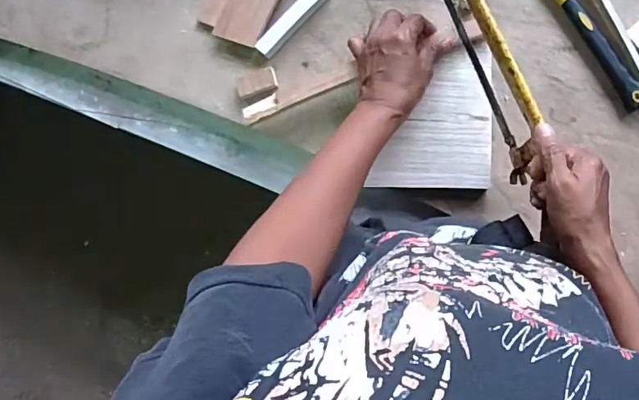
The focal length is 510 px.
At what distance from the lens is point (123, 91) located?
61.0 cm

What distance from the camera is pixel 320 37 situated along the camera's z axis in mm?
541

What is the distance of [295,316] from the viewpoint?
0.272 metres

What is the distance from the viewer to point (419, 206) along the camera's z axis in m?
0.534

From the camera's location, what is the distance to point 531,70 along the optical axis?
50.1 centimetres

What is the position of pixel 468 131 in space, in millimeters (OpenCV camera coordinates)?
(148, -72, 496)

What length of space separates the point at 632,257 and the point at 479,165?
0.673ft

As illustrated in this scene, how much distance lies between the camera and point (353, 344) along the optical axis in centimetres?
18.9

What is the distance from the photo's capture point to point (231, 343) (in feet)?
0.775

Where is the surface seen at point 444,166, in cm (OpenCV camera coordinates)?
(12.5, -3.5, 49.9)

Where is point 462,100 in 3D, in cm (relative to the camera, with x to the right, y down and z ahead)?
(14.3, -10.5, 49.9)

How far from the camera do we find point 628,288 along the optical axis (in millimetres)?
322

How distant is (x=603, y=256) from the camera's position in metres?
0.330

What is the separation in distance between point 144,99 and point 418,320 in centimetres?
51.7
